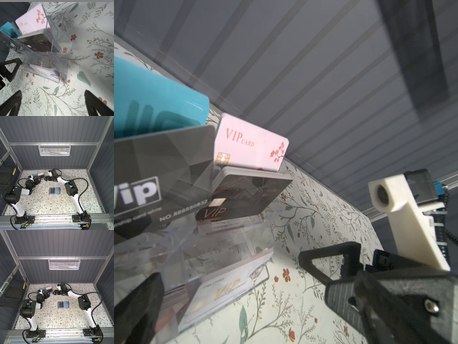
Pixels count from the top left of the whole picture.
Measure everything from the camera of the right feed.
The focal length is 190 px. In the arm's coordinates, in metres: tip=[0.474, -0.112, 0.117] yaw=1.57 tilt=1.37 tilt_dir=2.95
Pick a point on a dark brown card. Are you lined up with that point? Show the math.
Dark brown card: at (244, 194)
Spot straight below the gripper: (179, 317)
Error right in the picture: about -0.001 m
Error up in the picture: about 0.062 m
Picture right, in the arm's axes = (cos(yaw), sin(yaw)) = (cos(1.57), sin(1.57)) = (0.001, 1.000)
Picture up, in the arm's axes = (-sin(yaw), cos(yaw)) = (-1.000, 0.001)
Move = error right * picture right + error up * picture up = -0.001 * (0.001, 1.000) + 0.062 * (-1.000, 0.001) = (-0.062, -0.001) m
Target = tip + move = (0.474, -0.112) + (-0.062, -0.001) = (0.412, -0.113) m
Distance to move = sqrt((-0.062)^2 + (-0.001)^2) = 0.062 m
Lined up (within 0.02 m)? 0.062 >= 0.02, so no
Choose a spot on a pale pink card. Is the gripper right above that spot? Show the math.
Pale pink card: at (251, 145)
Spot straight below the gripper: (179, 317)
Error right in the picture: about -0.012 m, ignoring height (the point only appears right of the landing spot because of the viewpoint)
Error up in the picture: about 0.089 m
Picture right, in the arm's axes = (cos(yaw), sin(yaw)) = (cos(1.57), sin(1.57)) = (0.001, 1.000)
Picture up, in the arm's axes = (-sin(yaw), cos(yaw)) = (-1.000, 0.001)
Move = error right * picture right + error up * picture up = -0.012 * (0.001, 1.000) + 0.089 * (-1.000, 0.001) = (-0.089, -0.012) m
Target = tip + move = (0.474, -0.112) + (-0.089, -0.012) = (0.385, -0.124) m
Distance to move = sqrt((-0.089)^2 + (-0.012)^2) = 0.090 m
Lined up (within 0.02 m)? 0.090 >= 0.02, so no
